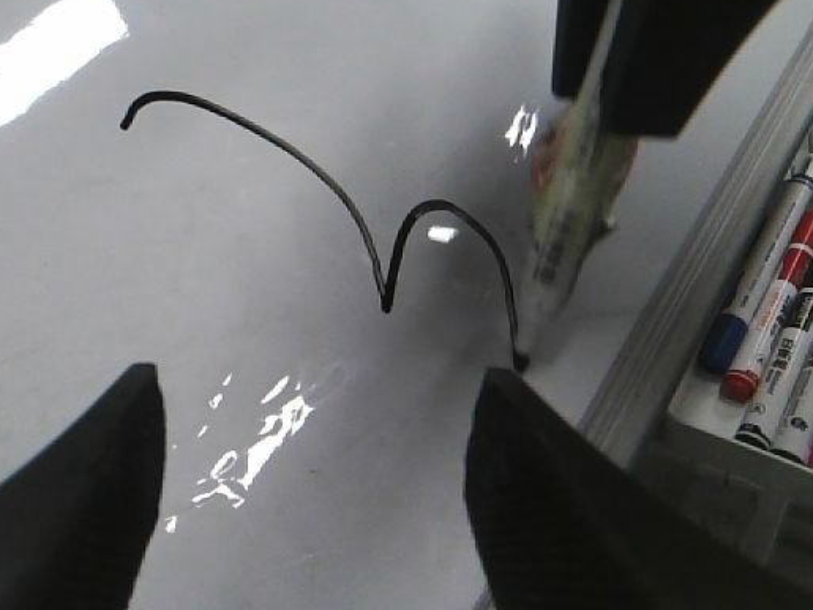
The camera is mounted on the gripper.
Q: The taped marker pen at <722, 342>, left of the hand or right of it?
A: right
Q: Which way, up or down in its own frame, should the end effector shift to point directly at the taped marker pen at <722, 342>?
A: down
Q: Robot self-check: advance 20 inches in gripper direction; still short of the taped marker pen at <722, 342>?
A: no
